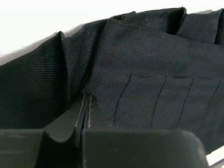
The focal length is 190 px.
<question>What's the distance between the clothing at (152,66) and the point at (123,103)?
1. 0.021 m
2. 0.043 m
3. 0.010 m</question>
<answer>2</answer>
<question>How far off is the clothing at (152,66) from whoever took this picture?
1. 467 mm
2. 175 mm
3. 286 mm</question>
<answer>2</answer>
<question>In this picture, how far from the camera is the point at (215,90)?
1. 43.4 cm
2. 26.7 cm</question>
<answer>2</answer>
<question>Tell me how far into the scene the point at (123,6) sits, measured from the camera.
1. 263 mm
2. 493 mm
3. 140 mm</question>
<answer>3</answer>
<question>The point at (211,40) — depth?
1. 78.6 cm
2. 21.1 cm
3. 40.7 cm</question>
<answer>2</answer>
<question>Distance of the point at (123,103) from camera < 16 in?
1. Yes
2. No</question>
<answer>1</answer>
